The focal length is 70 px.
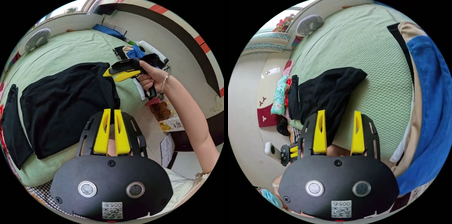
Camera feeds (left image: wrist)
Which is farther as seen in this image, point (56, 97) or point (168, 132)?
point (168, 132)

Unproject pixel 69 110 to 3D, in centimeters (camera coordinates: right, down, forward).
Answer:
(-19.2, -1.4, 25.2)

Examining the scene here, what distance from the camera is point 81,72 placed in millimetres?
305

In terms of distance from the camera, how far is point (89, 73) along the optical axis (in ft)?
1.038

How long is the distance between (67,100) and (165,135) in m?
2.101

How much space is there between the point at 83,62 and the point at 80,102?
11.43 inches

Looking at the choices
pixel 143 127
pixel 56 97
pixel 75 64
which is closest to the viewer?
pixel 56 97

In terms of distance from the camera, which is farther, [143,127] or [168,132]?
[168,132]

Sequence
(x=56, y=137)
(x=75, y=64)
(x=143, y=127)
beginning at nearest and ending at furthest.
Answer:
(x=56, y=137) → (x=75, y=64) → (x=143, y=127)

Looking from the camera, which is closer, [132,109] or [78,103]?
[78,103]

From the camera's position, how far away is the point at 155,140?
1.206 meters

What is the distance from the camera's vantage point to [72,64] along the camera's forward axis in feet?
0.971

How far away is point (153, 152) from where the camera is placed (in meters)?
1.110

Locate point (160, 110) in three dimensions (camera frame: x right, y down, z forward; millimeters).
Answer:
(1002, -55, 1162)

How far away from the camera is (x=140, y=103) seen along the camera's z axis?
0.451m

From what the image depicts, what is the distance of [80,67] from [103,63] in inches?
5.74

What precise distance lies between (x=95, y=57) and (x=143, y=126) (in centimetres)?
123.6

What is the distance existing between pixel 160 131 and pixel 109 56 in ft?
5.874

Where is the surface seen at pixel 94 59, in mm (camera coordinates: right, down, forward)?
(-129, -377, 357)

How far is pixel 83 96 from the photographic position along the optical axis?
287mm

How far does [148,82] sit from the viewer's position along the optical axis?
0.673ft

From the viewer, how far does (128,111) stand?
1.269 feet
